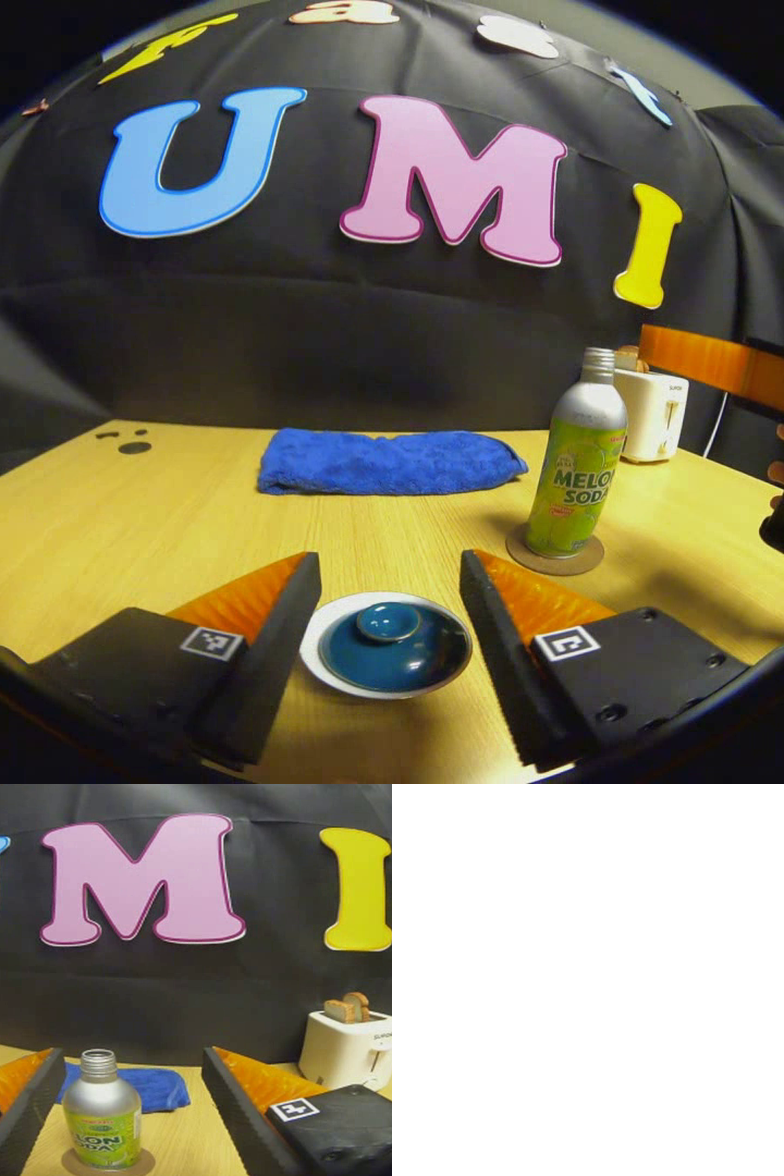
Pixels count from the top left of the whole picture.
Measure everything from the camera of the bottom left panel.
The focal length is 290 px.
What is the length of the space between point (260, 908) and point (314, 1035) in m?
0.282

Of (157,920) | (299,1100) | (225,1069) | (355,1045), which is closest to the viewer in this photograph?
(299,1100)

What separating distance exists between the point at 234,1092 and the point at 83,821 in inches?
21.59

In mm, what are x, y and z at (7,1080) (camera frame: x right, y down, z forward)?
(-79, 54, 93)

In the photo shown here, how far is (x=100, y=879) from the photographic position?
0.433m

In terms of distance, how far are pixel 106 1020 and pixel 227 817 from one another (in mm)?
501

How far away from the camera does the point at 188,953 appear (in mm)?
473

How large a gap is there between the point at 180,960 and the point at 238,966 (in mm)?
104

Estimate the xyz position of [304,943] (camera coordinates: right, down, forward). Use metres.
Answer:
(0.202, -0.070, 0.476)

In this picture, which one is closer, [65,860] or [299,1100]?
[299,1100]

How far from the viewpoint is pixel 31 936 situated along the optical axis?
1.474 feet

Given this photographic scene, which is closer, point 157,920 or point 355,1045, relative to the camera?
point 355,1045

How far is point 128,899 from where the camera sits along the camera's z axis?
1.457ft

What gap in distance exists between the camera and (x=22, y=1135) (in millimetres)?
69

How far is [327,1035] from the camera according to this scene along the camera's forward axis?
1.379 feet

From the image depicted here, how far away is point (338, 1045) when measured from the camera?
37.9 cm

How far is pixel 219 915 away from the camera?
0.458 meters
